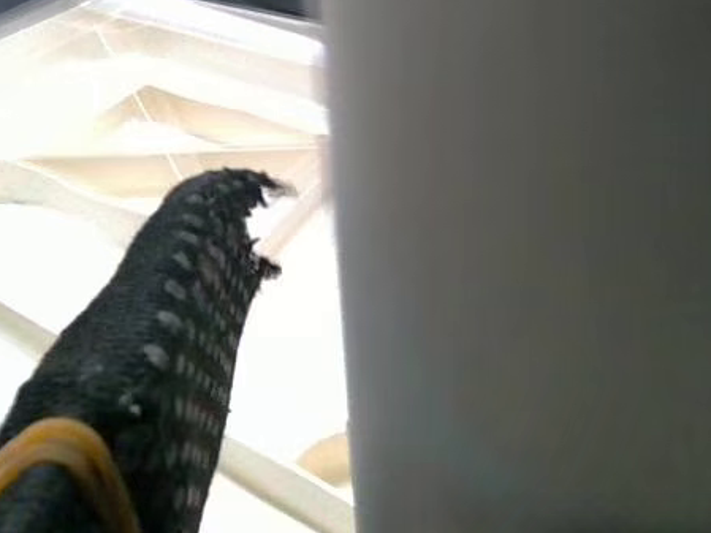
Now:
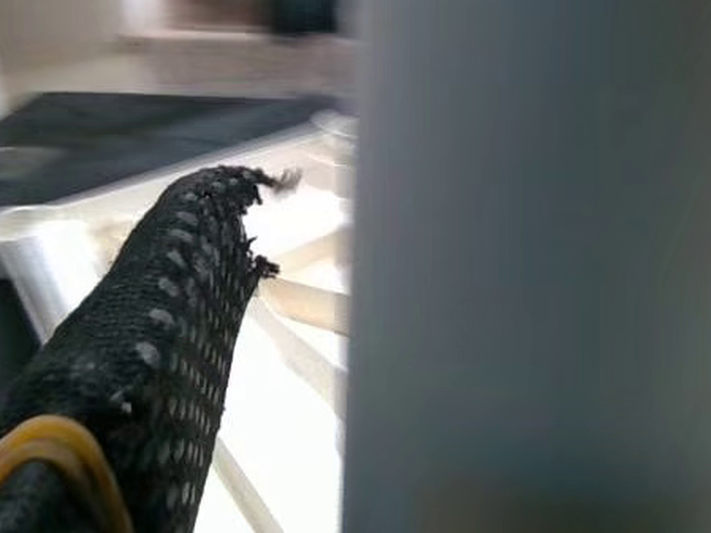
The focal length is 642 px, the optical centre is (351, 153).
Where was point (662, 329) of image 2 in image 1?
out of view
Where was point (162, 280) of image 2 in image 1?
on the gripper
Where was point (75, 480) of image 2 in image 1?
on the gripper
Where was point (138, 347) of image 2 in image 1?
on the gripper
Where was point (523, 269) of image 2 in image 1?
out of view
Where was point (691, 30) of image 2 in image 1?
out of view
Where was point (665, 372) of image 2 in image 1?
out of view
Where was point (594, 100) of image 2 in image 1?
out of view
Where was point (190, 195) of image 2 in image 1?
on the gripper
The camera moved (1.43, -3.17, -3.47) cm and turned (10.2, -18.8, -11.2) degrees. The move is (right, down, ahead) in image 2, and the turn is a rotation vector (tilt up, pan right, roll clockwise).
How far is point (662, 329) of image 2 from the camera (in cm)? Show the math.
In image 1: out of view, so can't triangulate
Depth ≈ 5.7 cm
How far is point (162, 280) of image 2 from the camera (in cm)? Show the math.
In image 1: it moves with the camera, so can't triangulate
Depth ≈ 6.9 cm
